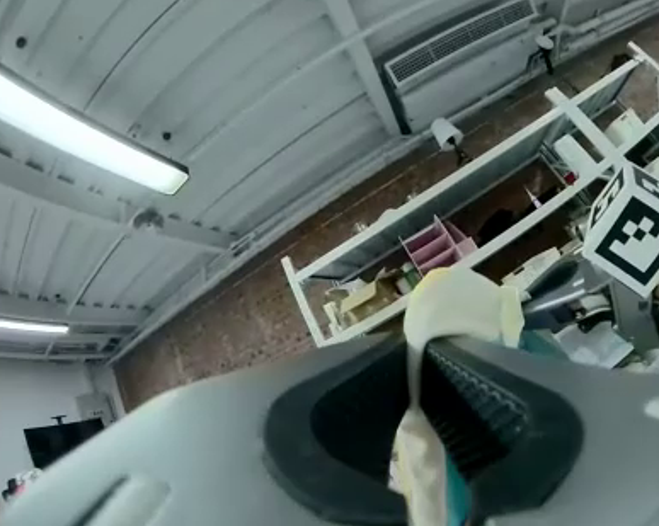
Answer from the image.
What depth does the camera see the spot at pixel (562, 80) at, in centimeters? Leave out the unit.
131.0
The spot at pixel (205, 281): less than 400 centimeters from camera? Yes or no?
yes
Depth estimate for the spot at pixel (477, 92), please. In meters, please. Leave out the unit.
1.569
